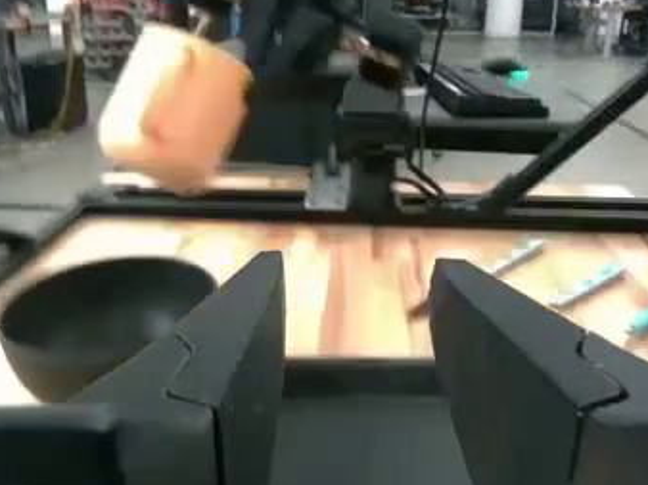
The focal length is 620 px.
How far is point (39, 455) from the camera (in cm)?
3.6
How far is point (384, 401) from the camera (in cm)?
46.6
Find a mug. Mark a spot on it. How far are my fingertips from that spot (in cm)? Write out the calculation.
Where the fingertips would meet: at (360, 280), depth: about 11.0 cm
Mug: at (175, 104), depth: about 39.7 cm
Ahead = object depth - fingertip depth = 39.7 - 11.0 = 28.7 cm
Right of the fingertips: about -9.1 cm
Down from the fingertips: about -6.2 cm
Straight-line distance = sqrt(ahead^2 + right^2 + down^2) = sqrt(28.7^2 + (-9.1)^2 + (-6.2)^2) = 30.7 cm
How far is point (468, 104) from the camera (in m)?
1.20
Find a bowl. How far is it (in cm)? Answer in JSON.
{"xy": [100, 323], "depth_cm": 53.3}
